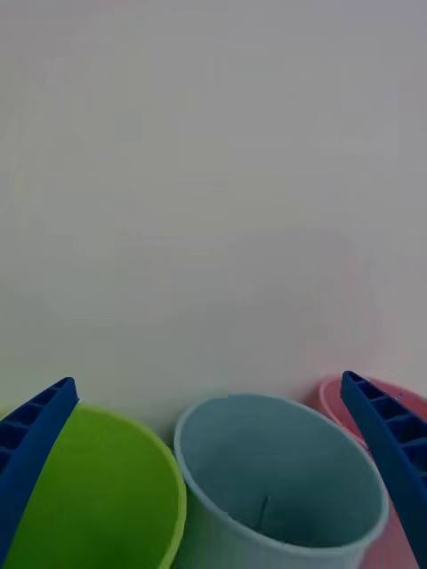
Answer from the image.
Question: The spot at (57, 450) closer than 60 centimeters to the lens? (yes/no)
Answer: yes

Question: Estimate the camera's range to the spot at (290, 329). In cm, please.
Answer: ~36.5 centimeters

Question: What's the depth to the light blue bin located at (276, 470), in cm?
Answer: ~34.7 centimeters

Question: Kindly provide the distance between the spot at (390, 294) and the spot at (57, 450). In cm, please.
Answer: ~38.3 centimeters

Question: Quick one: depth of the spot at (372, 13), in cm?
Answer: ~30.7 centimeters

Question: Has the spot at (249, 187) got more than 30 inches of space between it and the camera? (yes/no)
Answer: no

